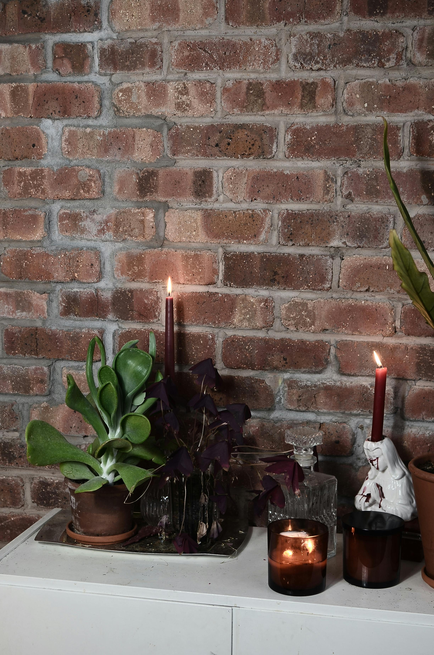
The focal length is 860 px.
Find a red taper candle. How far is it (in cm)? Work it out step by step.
Pixel: (170, 334)
Endpoints: (168, 279), (172, 380)
Size in the image = √((172 − 168)² + (380 − 279)²) = 101 px
Real size ≈ 18.0 cm
Distance = focal length × real size / size in the image = 860 × 18.0 / 101 = 153.3 cm
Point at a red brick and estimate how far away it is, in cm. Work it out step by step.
Pixel: (339, 316)
Endpoints: (281, 314), (394, 319)
Size in the image = √((394 − 281)² + (319 − 314)²) = 113 px
Real size ≈ 20.6 cm
Distance = focal length × real size / size in the image = 860 × 20.6 / 113 = 156.8 cm
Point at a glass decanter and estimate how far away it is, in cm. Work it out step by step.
Pixel: (310, 487)
Endpoints: (301, 427), (328, 557)
Size in the image = √((328 − 301)² + (557 − 427)²) = 133 px
Real size ≈ 22.6 cm
Distance = focal length × real size / size in the image = 860 × 22.6 / 133 = 146.1 cm
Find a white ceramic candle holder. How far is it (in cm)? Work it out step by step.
Pixel: (386, 482)
Endpoints: (375, 441), (395, 515)
Size in the image = √((395 − 375)² + (515 − 441)²) = 77 px
Real size ≈ 12.9 cm
Distance = focal length × real size / size in the image = 860 × 12.9 / 77 = 144.1 cm
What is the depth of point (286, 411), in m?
1.611
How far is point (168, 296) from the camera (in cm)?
157.4
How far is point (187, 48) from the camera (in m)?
1.580
